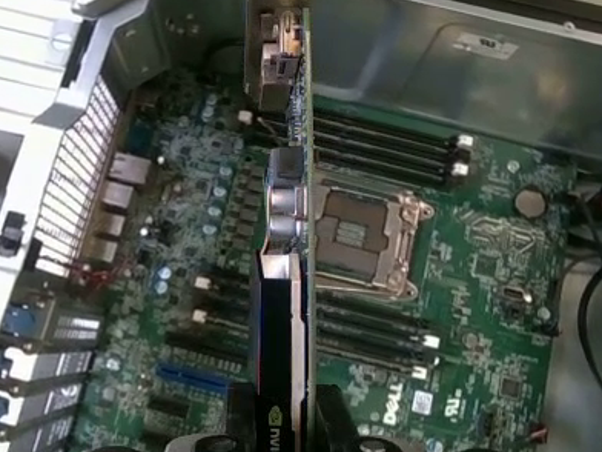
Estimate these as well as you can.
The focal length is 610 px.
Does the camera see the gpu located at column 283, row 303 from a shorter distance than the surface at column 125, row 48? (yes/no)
yes
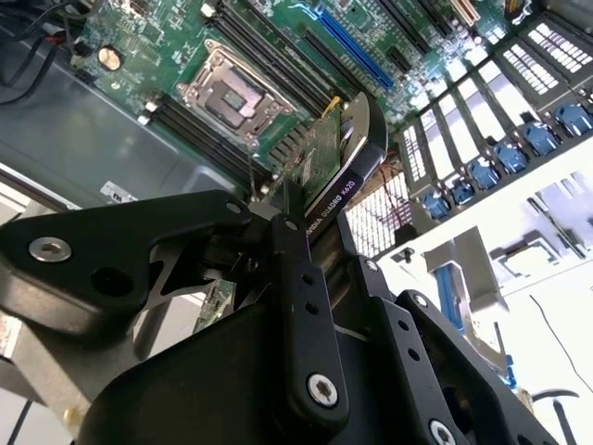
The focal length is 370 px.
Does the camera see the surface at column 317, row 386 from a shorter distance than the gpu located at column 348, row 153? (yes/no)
yes
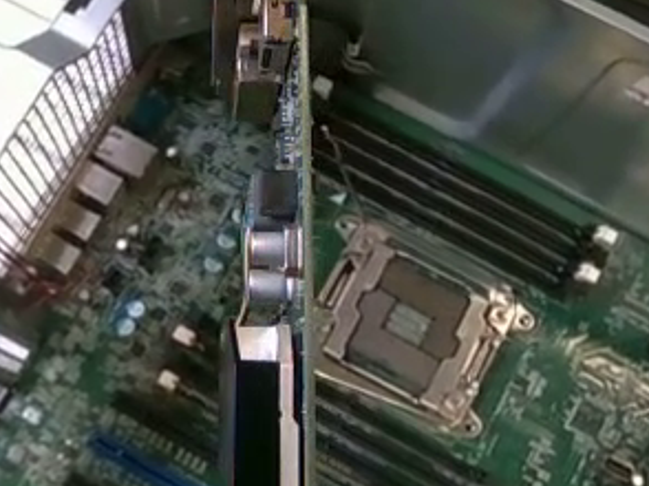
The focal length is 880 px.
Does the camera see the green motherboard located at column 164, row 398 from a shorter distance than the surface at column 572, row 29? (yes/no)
no
